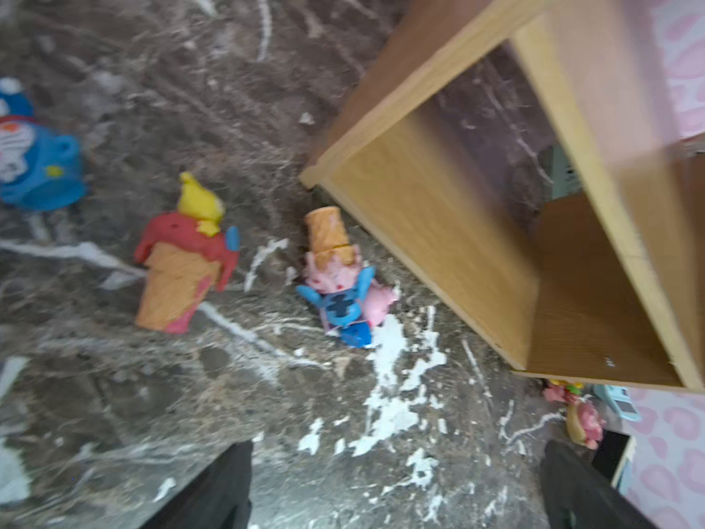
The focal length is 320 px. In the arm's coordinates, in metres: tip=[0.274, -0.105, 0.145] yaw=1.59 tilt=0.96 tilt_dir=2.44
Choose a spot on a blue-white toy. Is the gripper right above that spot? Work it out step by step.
Blue-white toy: at (29, 161)
Spot straight below the gripper: (247, 403)
Gap right in the picture ≈ -0.100 m
Gap up in the picture ≈ 0.099 m
Picture right, in the arm's axes = (cos(yaw), sin(yaw)) = (cos(1.59), sin(1.59)) = (-0.019, 1.000)
Picture up, in the arm's axes = (-sin(yaw), cos(yaw)) = (-1.000, -0.019)
Move = gap right × picture right + gap up × picture up = -0.100 × (-0.019, 1.000) + 0.099 × (-1.000, -0.019) = (-0.097, -0.102) m
Goal = tip + move = (0.274, -0.105) + (-0.097, -0.102) = (0.177, -0.207) m
Length of the move = √((-0.097)² + (-0.102)²) = 0.141 m
Lined up (within 0.02 m)? 0.141 ≥ 0.02, so no
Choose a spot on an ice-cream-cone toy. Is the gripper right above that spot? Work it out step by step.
Ice-cream-cone toy: at (185, 251)
Spot straight below the gripper: (247, 403)
Gap right in the picture ≈ -0.046 m
Gap up in the picture ≈ 0.074 m
Picture right, in the arm's axes = (cos(yaw), sin(yaw)) = (cos(1.59), sin(1.59)) = (-0.019, 1.000)
Picture up, in the arm's axes = (-sin(yaw), cos(yaw)) = (-1.000, -0.019)
Move = gap right × picture right + gap up × picture up = -0.046 × (-0.019, 1.000) + 0.074 × (-1.000, -0.019) = (-0.073, -0.047) m
Goal = tip + move = (0.274, -0.105) + (-0.073, -0.047) = (0.201, -0.152) m
Length of the move = √((-0.073)² + (-0.047)²) = 0.087 m
Lined up (within 0.02 m)? 0.087 ≥ 0.02, so no
